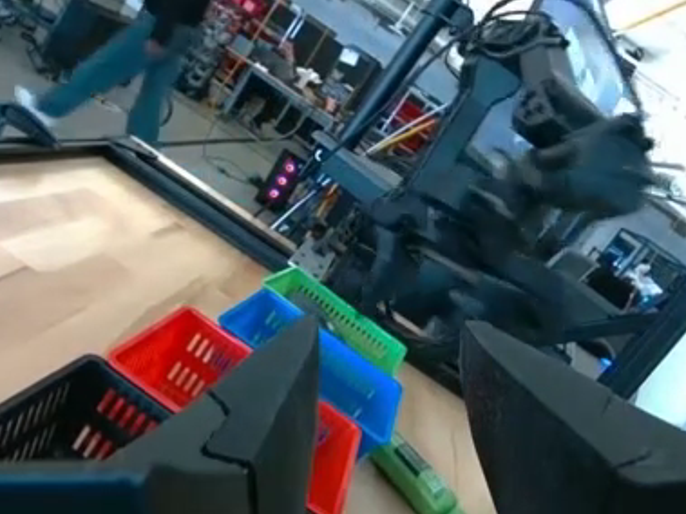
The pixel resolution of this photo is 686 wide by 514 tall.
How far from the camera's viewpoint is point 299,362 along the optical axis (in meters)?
0.085

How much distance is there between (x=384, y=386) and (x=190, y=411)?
1.375ft

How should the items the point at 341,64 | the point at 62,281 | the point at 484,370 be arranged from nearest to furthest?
the point at 484,370, the point at 62,281, the point at 341,64

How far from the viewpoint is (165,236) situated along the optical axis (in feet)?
1.983

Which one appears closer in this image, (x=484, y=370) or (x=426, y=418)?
(x=484, y=370)

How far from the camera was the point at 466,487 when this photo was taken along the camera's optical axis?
0.559m

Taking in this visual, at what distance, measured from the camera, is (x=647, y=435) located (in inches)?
2.55

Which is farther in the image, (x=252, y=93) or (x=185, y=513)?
(x=252, y=93)

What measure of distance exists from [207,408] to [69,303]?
398mm

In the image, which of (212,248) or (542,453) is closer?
(542,453)

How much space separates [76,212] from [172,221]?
0.120 m

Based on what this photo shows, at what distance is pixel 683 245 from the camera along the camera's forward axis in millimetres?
3786

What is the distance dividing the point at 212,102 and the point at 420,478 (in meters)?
4.334

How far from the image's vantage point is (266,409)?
0.070 meters

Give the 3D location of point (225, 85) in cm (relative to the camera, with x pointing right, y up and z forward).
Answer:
(-89.4, 129.9, 440.1)

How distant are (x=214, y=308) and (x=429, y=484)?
0.246m

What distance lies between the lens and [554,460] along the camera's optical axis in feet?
0.232

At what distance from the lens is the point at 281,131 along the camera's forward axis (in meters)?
4.430

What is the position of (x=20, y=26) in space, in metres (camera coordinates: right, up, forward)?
(-2.026, 1.451, 3.596)

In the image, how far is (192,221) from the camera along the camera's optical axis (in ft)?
2.218

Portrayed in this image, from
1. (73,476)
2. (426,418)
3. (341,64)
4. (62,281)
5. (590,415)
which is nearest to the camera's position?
(73,476)

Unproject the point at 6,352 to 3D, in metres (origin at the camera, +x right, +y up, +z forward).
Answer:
(-0.205, -0.058, 0.355)
